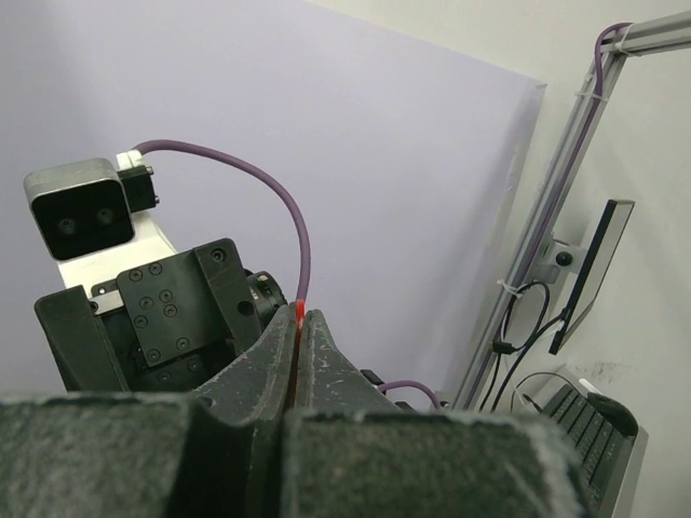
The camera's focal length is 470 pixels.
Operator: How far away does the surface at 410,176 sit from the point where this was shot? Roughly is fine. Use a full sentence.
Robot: Looking through the camera, the surface at 410,176 is about 77 cm away.
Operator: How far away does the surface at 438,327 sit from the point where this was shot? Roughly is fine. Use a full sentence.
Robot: Looking through the camera, the surface at 438,327 is about 86 cm away.
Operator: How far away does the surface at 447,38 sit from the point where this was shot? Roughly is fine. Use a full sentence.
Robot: Looking through the camera, the surface at 447,38 is about 74 cm away.
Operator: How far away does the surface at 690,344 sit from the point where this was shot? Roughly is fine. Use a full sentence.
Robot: Looking through the camera, the surface at 690,344 is about 105 cm away.
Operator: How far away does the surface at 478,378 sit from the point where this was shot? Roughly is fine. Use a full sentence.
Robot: Looking through the camera, the surface at 478,378 is about 79 cm away.
